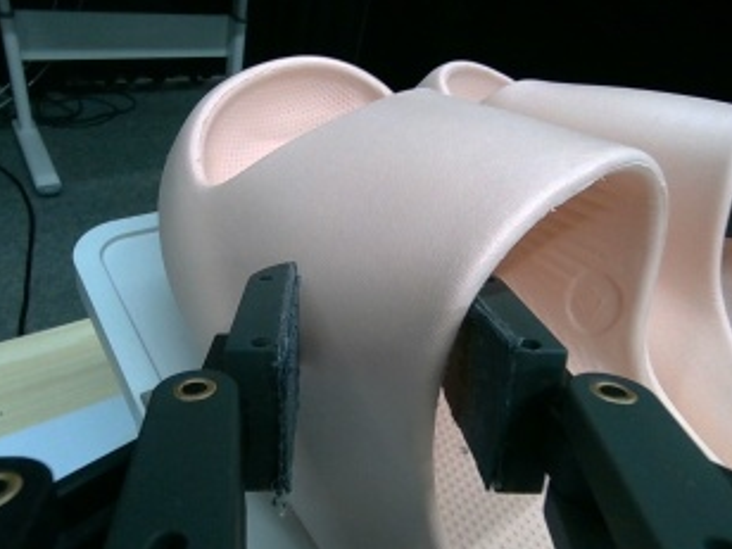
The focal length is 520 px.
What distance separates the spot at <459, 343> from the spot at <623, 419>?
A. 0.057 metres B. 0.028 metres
B.
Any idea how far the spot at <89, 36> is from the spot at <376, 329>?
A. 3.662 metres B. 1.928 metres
B.
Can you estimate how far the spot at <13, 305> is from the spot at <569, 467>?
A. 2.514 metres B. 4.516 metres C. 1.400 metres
C.
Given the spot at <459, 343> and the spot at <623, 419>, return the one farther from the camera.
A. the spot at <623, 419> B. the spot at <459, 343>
B.
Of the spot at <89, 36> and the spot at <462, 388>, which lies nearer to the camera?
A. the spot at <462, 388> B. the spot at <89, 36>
A.
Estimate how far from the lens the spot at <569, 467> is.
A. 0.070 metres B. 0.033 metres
A.
